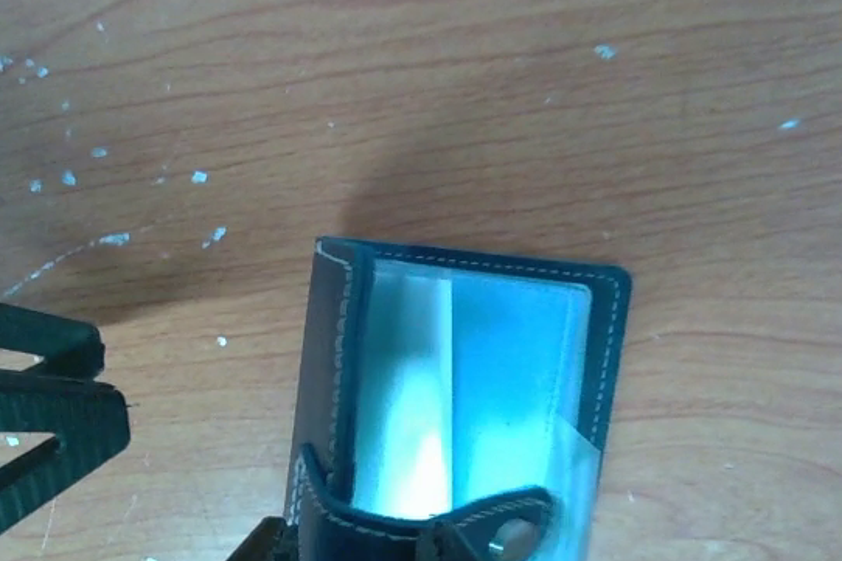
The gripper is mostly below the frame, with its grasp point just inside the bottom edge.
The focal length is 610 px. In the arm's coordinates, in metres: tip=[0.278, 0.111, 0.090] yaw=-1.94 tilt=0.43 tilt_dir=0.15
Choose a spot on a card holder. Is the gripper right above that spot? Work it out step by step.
Card holder: pixel (459, 370)
Spot straight below the gripper: (365, 538)
Offset right in the picture ≈ 0.010 m
Offset up in the picture ≈ 0.013 m
Picture right, in the arm's axes = (cos(yaw), sin(yaw)) = (cos(-1.94), sin(-1.94)) = (-0.361, -0.933)
Picture up, in the arm's axes = (-sin(yaw), cos(yaw)) = (0.933, -0.361)
Move = offset right · picture right + offset up · picture up = 0.010 · (-0.361, -0.933) + 0.013 · (0.933, -0.361) = (0.009, -0.014) m
New position = tip + move = (0.278, 0.111) + (0.009, -0.014) = (0.287, 0.097) m
Distance to move = √(0.009² + (-0.014)²) = 0.017 m
Lined up (within 0.02 m)? 0.017 < 0.02, so yes
